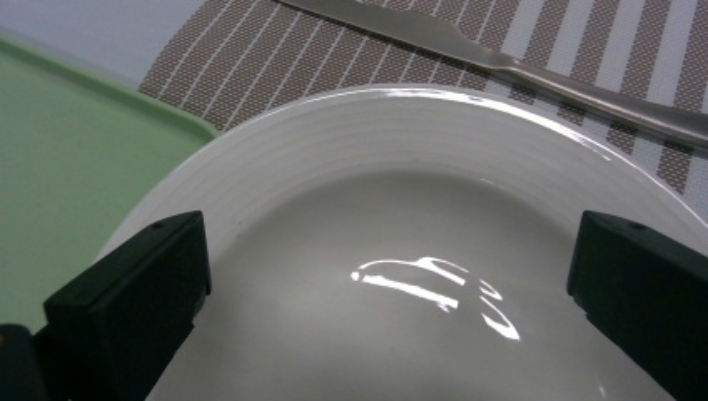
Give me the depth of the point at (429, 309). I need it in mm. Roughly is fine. 130
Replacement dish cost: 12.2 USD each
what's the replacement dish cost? 12.2 USD each
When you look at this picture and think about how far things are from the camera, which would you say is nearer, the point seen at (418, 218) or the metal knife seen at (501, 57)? point seen at (418, 218)
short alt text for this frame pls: Table setting seen between gripper fingers
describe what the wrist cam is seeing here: A shiny white round dish fills most of the view, with dark gripper fingers at the left and right edges. Behind it a metal knife lies on a striped brown and white placemat. A flat green item sits at the left.
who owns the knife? Can't tell from the photo.
